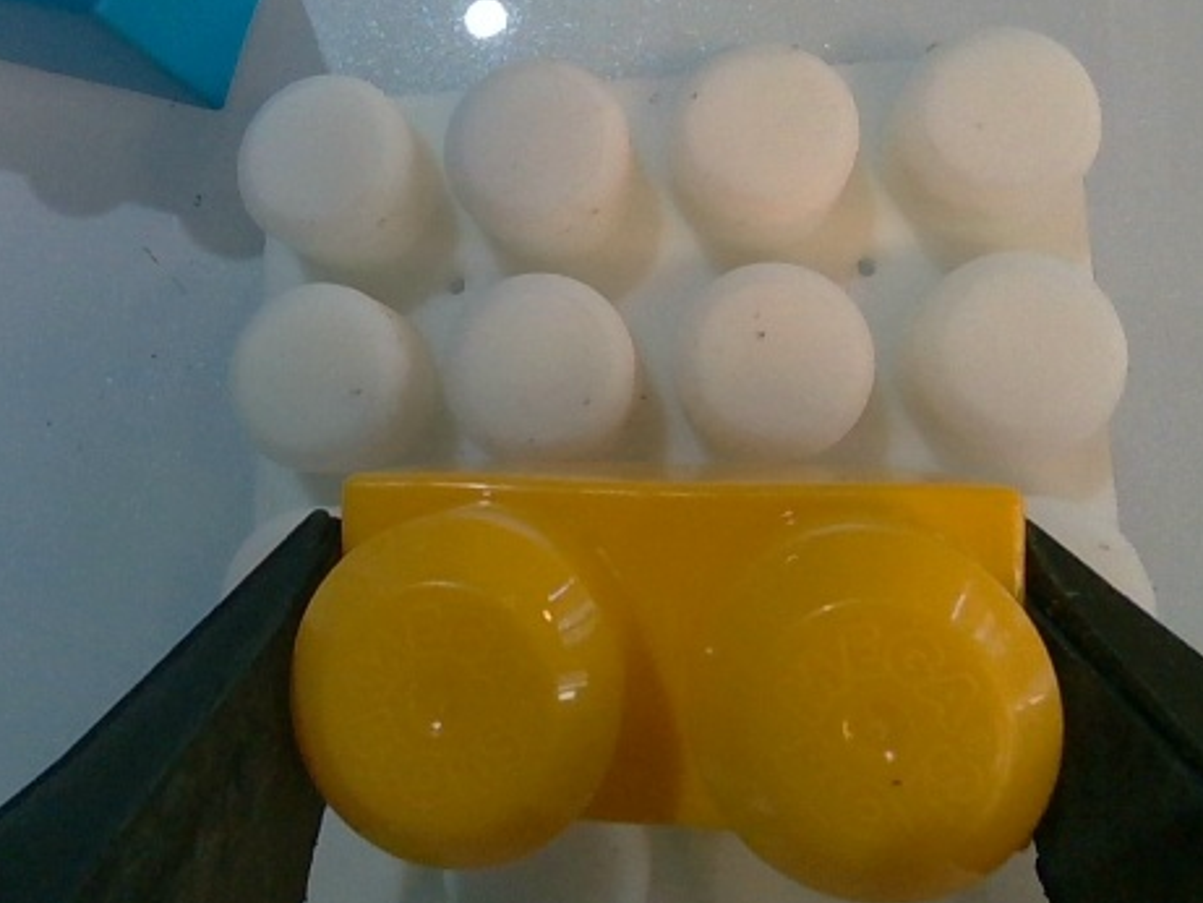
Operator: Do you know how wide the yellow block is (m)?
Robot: 0.028
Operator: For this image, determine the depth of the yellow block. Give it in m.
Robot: 0.072
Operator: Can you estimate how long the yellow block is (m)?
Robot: 0.056
